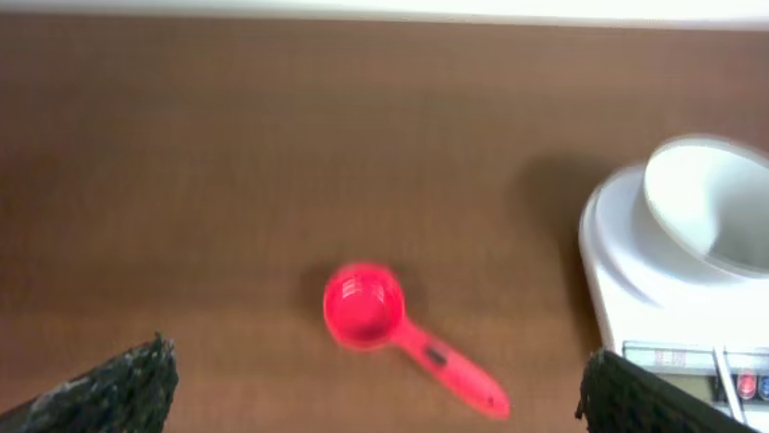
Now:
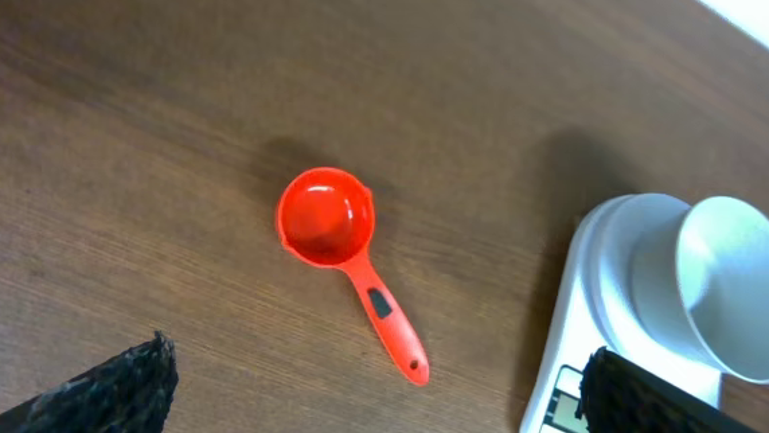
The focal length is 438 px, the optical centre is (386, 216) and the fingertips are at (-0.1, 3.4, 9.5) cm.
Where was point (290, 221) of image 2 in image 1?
[339, 322]
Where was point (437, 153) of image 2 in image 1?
[434, 223]
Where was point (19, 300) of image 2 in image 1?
out of view
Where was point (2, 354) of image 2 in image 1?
out of view
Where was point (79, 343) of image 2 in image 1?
out of view
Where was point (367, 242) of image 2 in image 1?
[403, 312]
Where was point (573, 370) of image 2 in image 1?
[634, 344]
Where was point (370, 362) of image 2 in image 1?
[450, 413]
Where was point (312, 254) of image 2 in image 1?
[365, 341]
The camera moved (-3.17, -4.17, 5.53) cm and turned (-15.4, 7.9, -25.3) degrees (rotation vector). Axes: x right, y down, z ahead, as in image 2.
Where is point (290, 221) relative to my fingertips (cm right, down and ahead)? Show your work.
Match in image 1: (339, 322)
Lens distortion: small
Without the rotation = (339, 322) rotated by (15.4, -7.9, 25.3) degrees = (264, 164)
Shift in y = 164 − 221 = -57 px
Pixels from centre = 164 − 216 = -52 px
Depth = (focal length × move down − pixels from centre × move ahead) ÷ shift = (438 × (-4.17) − (-52) × 5.53) ÷ (-57) = (-1826.46 − (-287.56)) ÷ (-57) = -1538.9 ÷ (-57) = 27.0 cm
Right of the camera = (x − centre x) × depth ÷ focal length = (290 − 386) × 27.0 ÷ 438 = -5.9 cm
Down from the camera = (y − centre y) × depth ÷ focal length = (221 − 216) × 27.0 ÷ 438 = 0.3 cm
From the fingertips = (right, down, depth) − fingertips = (-5.9, 0.3, 27.0) − (-0.1, 3.4, 9.5) = (-5.8, -3.1, 17.5) cm
Between the fingers? no
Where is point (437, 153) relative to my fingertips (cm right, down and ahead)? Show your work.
Match in image 1: (434, 223)
Lens distortion: small
Without the rotation = (434, 223) rotated by (15.4, -7.9, 25.3) degrees = (394, 114)
Shift in x = 394 − 437 = -43 px
Pixels from centre = 394 − 386 = 8 px
Depth = (focal length × move right − pixels from centre × move ahead) ÷ shift = (438 × (-3.17) − 8 × 5.53) ÷ (-43) = (-1388.46 − 44.24) ÷ (-43) = -1432.7 ÷ (-43) = 33.3 cm
Right of the camera = (x − centre x) × depth ÷ focal length = (437 − 386) × 33.3 ÷ 438 = 3.9 cm
Down from the camera = (y − centre y) × depth ÷ focal length = (153 − 216) × 33.3 ÷ 438 = -4.8 cm
From the fingertips = (right, down, depth) − fingertips = (3.9, -4.8, 33.3) − (-0.1, 3.4, 9.5) = (4.0, -8.2, 23.8) cm
Between the fingers? no
